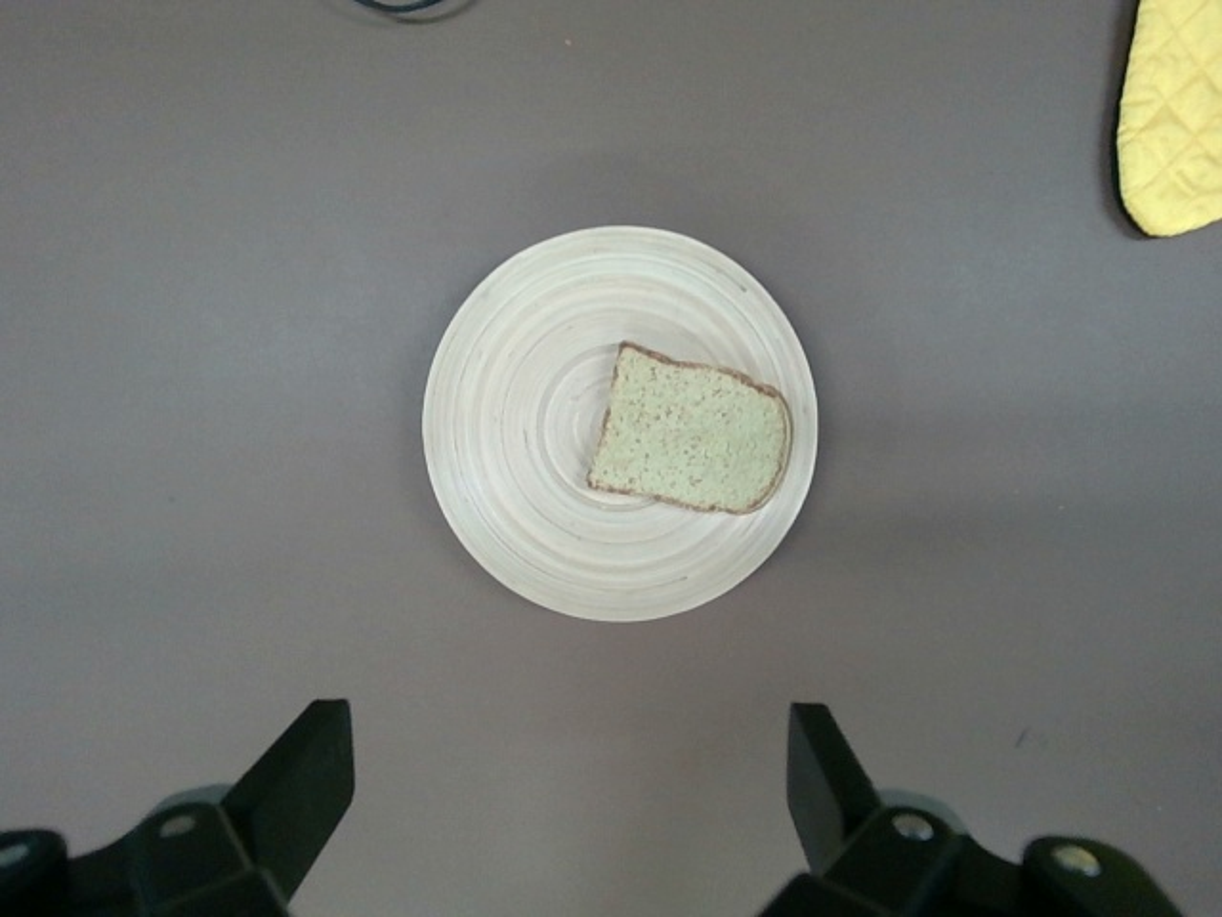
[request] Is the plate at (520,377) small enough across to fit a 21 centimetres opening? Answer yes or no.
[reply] no
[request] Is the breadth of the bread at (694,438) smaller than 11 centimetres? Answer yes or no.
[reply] no
